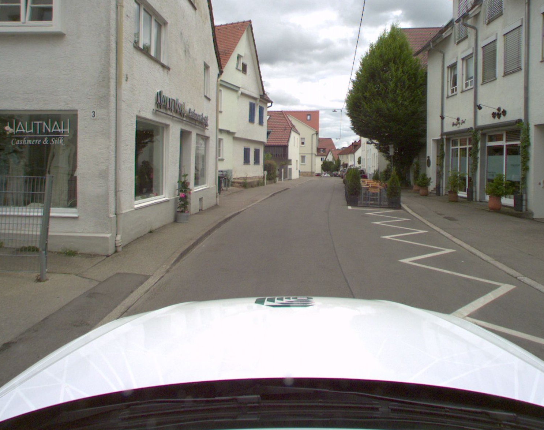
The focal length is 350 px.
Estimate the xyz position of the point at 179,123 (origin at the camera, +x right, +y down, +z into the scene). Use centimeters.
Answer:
(-230, -226, 861)

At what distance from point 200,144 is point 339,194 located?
10.0 m

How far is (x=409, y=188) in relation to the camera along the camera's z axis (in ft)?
73.6

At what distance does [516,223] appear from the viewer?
944 cm

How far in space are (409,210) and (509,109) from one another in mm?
5091

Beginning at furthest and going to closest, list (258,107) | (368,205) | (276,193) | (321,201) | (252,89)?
(258,107), (252,89), (276,193), (321,201), (368,205)

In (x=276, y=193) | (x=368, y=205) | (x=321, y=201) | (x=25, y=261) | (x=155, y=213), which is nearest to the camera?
(x=25, y=261)

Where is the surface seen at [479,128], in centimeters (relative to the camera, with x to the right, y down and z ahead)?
(822, -338, 1356)

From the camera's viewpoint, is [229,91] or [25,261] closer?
[25,261]

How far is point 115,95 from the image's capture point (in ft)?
18.6

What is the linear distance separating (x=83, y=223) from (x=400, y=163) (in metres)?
20.6

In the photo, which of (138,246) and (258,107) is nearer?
(138,246)

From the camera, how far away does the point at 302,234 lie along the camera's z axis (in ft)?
26.0

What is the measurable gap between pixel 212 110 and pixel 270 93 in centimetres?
1471

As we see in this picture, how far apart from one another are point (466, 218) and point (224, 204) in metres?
8.19

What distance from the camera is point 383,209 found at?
504 inches

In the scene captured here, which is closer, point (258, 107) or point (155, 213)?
point (155, 213)

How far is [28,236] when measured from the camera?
590 centimetres

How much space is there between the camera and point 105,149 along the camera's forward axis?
18.7 ft

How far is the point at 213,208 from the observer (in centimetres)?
1226

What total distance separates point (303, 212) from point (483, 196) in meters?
7.99

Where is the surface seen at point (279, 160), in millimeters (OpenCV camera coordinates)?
(913, -6407, 41055)

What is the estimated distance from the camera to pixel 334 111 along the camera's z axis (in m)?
34.2
